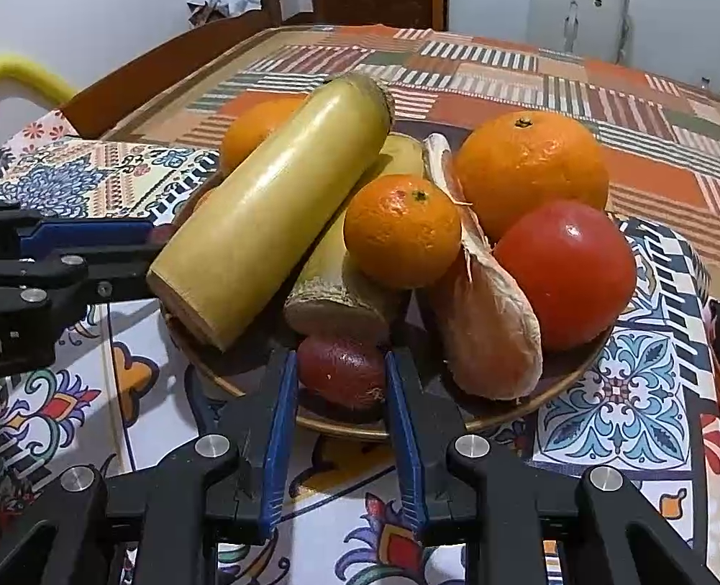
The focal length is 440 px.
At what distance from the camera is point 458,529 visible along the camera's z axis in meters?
0.068

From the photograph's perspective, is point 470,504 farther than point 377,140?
No

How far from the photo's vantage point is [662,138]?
664mm

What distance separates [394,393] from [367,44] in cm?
111.0

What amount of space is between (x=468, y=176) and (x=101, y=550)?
165 millimetres

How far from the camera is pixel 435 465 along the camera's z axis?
0.077 metres

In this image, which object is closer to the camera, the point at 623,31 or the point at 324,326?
the point at 324,326

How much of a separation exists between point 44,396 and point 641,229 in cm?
30.6

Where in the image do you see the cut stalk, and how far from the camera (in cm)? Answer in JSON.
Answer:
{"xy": [341, 296], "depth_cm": 13.1}

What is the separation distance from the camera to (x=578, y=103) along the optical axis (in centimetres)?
75.3

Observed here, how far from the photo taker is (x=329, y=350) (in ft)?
0.397

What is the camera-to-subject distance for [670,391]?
0.143m

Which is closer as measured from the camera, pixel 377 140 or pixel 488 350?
pixel 488 350

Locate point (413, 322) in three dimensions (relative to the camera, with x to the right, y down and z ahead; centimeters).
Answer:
(2.0, 1.1, 16.4)

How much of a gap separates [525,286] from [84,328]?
0.607 ft

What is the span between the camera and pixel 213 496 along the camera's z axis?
7.1 centimetres

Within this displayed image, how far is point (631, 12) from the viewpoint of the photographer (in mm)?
1360

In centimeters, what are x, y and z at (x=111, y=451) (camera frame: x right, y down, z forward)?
(-8.9, 6.0, 13.6)
